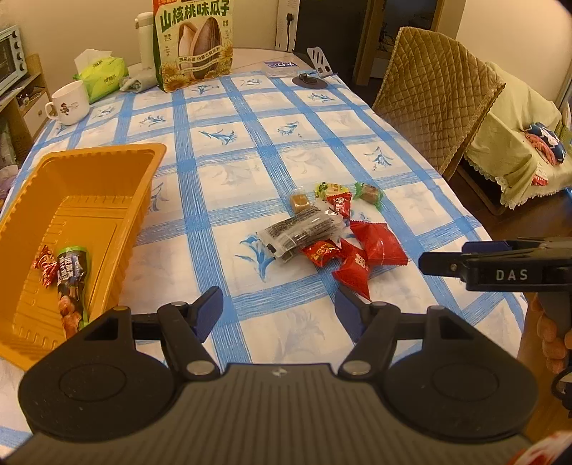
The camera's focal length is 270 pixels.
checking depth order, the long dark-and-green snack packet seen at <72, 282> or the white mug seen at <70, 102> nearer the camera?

long dark-and-green snack packet

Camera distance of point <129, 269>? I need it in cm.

25.0

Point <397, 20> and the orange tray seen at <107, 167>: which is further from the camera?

point <397, 20>

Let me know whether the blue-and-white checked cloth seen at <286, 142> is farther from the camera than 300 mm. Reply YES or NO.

YES

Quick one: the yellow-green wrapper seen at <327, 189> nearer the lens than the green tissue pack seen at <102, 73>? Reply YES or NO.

YES

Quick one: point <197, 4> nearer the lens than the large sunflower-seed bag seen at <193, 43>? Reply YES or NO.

YES

